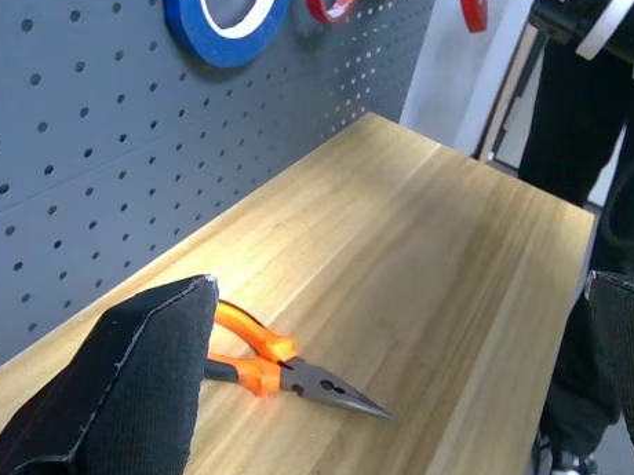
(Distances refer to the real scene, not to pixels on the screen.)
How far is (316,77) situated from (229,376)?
29.5 cm

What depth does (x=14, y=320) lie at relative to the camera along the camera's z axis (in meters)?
0.317

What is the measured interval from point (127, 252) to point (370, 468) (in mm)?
213

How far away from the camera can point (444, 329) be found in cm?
40.7

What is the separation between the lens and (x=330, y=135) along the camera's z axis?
59.8 cm

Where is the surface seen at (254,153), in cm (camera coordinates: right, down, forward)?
(-5.3, -7.2, 46.9)

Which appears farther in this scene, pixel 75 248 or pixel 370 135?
pixel 370 135

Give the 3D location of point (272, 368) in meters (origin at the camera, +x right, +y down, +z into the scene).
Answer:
(-0.028, 0.081, 0.337)

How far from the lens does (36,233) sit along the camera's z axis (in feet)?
0.986

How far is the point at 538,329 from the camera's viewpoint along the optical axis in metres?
0.425

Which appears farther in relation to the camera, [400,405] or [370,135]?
[370,135]

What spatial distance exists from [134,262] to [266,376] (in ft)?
0.433

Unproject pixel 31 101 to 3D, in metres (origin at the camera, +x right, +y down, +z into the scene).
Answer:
(-0.132, -0.063, 0.259)

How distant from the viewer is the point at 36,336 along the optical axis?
0.339m

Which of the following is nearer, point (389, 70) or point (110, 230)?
point (110, 230)

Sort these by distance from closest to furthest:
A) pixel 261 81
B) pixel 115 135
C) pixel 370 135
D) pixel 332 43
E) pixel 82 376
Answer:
pixel 82 376
pixel 115 135
pixel 261 81
pixel 332 43
pixel 370 135

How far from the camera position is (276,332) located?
37.6 cm

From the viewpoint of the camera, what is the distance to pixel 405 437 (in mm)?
332

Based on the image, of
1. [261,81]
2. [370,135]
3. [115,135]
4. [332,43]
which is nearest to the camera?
[115,135]

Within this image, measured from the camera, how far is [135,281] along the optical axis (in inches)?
15.44

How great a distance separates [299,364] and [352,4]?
28.1 centimetres

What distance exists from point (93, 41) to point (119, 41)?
0.017 meters

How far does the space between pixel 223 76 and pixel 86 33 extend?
0.399ft
